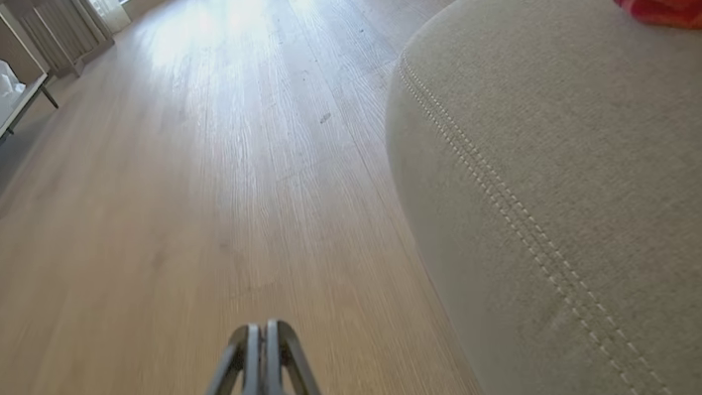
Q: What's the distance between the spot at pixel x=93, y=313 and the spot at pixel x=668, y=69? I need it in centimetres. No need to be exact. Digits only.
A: 98
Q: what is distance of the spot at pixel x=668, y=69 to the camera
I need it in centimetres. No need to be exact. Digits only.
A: 26
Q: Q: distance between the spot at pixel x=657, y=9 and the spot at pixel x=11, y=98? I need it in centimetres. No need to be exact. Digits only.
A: 239
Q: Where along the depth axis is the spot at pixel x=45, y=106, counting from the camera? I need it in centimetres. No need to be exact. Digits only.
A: 253
